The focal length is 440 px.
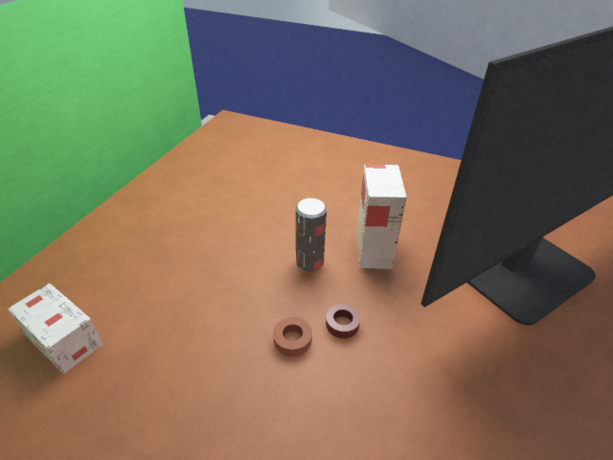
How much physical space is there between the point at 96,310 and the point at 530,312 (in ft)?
2.383

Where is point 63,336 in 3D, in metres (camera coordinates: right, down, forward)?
(-0.342, 0.151, 0.618)

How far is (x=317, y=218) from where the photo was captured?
0.728m

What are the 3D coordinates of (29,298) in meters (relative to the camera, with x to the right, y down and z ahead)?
(-0.424, 0.105, 0.670)

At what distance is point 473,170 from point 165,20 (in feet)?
3.152

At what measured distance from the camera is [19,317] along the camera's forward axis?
0.642 metres

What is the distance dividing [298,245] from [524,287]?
1.333 feet

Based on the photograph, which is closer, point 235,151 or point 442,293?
point 442,293

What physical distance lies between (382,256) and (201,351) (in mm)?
352

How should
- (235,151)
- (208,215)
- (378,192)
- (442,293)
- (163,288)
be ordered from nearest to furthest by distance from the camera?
(442,293), (378,192), (163,288), (208,215), (235,151)

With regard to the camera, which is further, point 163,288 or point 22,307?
point 163,288

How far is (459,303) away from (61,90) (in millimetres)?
882

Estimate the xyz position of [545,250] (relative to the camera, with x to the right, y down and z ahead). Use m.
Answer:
(0.463, 0.040, 0.848)

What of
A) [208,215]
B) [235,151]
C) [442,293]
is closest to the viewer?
[442,293]

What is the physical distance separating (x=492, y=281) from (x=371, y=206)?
26.9 cm

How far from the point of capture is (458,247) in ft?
1.910

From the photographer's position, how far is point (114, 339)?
2.271 feet

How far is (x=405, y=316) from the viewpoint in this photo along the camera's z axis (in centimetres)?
73.4

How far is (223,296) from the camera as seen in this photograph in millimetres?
762

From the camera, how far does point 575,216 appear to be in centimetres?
79.0

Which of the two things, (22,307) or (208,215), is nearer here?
(22,307)

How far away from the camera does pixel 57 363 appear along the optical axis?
62.8cm

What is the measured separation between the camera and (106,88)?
1.006m
